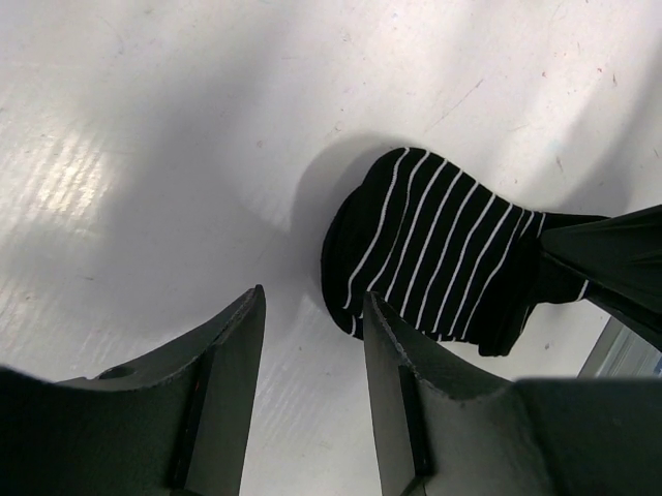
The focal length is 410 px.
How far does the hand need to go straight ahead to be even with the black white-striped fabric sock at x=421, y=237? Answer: The black white-striped fabric sock at x=421, y=237 is 4.6 cm ahead.
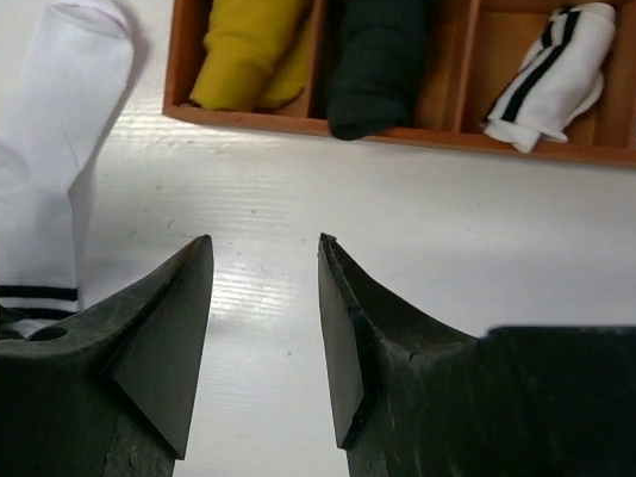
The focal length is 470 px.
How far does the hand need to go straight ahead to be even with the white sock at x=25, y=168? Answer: The white sock at x=25, y=168 is 16.4 cm ahead.
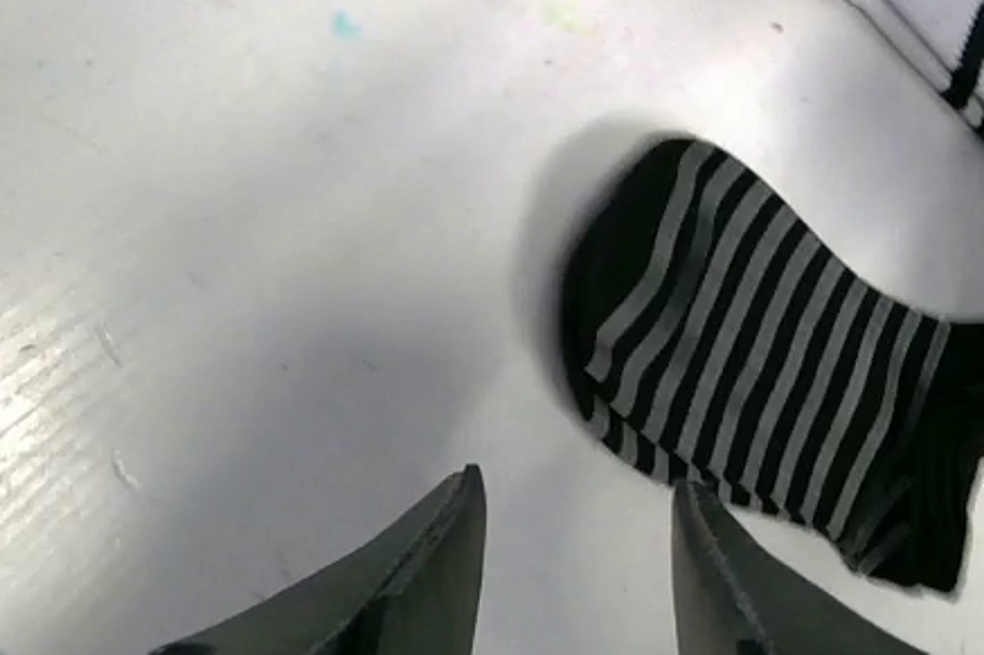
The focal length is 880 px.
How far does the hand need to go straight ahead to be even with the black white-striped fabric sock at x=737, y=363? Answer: The black white-striped fabric sock at x=737, y=363 is 8.6 cm ahead.
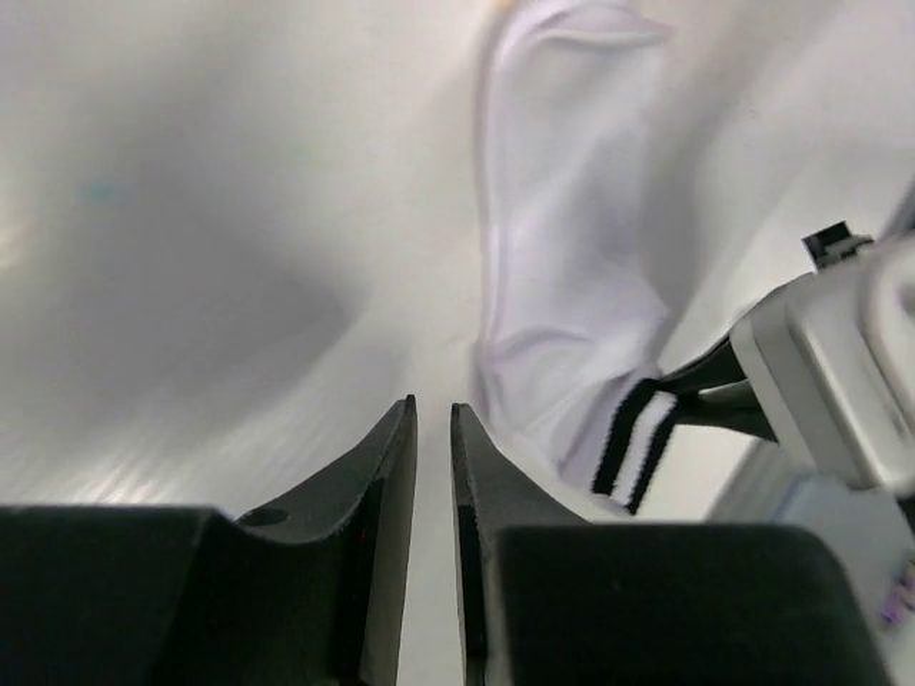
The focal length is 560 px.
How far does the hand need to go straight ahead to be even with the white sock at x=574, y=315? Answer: The white sock at x=574, y=315 is 8.7 cm ahead.
